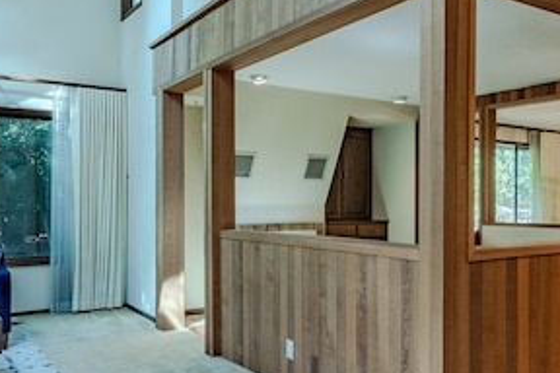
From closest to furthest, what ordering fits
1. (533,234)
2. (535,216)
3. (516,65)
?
1. (516,65)
2. (533,234)
3. (535,216)

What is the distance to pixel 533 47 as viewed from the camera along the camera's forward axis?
430 cm

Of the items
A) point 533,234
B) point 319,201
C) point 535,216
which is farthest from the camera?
point 535,216

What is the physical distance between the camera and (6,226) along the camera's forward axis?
242 inches

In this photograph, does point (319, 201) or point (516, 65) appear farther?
point (319, 201)

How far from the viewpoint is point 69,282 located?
6.12 meters

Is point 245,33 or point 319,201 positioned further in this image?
point 319,201

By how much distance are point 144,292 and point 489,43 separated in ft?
13.1

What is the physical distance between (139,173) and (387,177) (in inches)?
146

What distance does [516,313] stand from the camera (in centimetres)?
261

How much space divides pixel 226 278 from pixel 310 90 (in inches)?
104

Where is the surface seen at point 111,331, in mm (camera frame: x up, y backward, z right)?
(-1318, -5320, -1508)

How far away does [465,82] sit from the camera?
245cm

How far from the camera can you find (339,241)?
10.5 feet

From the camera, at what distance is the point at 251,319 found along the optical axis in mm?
4079

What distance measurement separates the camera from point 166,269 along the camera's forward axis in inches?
211

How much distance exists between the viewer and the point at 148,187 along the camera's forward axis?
578cm

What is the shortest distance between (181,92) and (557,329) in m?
3.77

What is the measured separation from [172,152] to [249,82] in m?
1.19

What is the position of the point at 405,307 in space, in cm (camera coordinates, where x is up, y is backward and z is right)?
(-58, -273, 61)

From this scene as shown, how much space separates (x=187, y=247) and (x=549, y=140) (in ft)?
19.5

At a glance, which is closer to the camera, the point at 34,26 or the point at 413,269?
the point at 413,269

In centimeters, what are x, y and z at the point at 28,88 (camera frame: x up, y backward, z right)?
(99, -610, -254)
